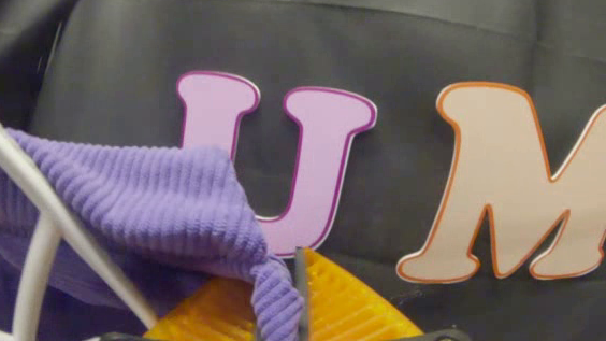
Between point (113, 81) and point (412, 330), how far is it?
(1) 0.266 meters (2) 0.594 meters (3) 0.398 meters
2
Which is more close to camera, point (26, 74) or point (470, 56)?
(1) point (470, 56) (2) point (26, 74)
1
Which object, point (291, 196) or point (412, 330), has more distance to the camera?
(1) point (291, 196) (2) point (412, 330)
1
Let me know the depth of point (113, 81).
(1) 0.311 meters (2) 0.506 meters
2
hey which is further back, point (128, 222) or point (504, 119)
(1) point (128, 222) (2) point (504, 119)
2
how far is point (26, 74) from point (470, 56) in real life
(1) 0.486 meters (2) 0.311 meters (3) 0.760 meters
3
